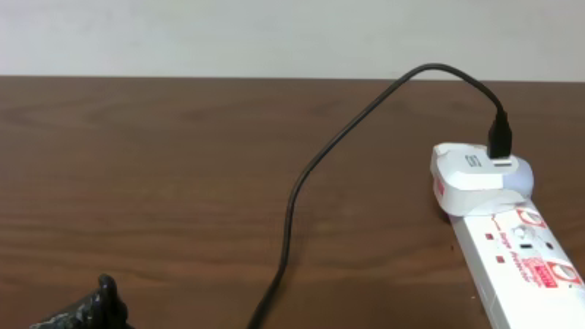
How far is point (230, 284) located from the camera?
0.33 metres

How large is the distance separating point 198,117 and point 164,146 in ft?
0.21

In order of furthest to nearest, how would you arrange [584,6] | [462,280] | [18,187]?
[584,6]
[18,187]
[462,280]

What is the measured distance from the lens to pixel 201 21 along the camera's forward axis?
1.920 ft

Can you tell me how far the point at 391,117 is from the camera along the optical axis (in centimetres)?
51.8

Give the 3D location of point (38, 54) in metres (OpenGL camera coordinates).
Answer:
(-0.308, 0.135, -0.618)

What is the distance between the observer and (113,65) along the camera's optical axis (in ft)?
2.04

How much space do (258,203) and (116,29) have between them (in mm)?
332

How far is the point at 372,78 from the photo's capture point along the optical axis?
0.61 metres

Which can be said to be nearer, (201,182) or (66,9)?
(201,182)

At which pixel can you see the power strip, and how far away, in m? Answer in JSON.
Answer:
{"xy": [525, 278], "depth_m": 0.278}

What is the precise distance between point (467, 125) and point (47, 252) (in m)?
0.40

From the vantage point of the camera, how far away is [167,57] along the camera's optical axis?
0.61m

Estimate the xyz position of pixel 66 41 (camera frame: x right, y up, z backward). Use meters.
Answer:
(-0.271, 0.149, -0.607)

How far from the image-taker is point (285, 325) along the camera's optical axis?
0.968 feet

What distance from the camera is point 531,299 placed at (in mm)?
266

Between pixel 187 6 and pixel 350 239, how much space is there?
36.8 cm

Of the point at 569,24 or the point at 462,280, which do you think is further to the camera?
the point at 569,24
